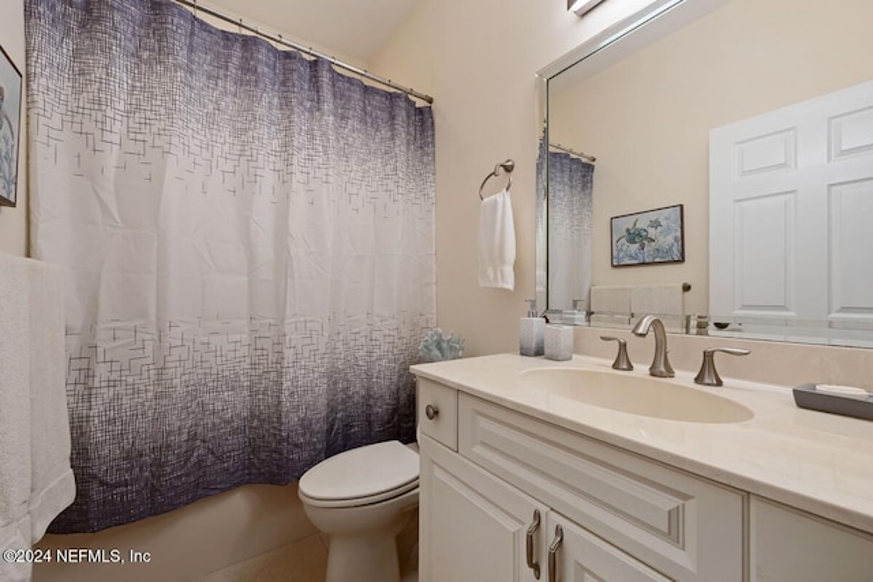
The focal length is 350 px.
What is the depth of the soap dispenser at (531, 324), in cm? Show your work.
Edges: (534, 300), (527, 356)
Physical span ≈ 18.8 cm
Span in pixels = √((534 - 527)² + (356 - 300)²) = 56 px
Distance = focal length · physical span / span in pixels = 350 · 18.8 / 56 = 117.5 cm
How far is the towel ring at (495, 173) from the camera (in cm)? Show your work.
Edges: (512, 160), (481, 200)
Physical span ≈ 20.3 cm
Span in pixels = √((512 - 481)² + (200 - 160)²) = 51 px
Distance = focal length · physical span / span in pixels = 350 · 20.3 / 51 = 139.3 cm
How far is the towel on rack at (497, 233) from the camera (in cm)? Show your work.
Edges: (502, 189), (502, 288)
Physical span ≈ 38.2 cm
Span in pixels = 288 - 189 = 99 px
Distance = focal length · physical span / span in pixels = 350 · 38.2 / 99 = 135.1 cm
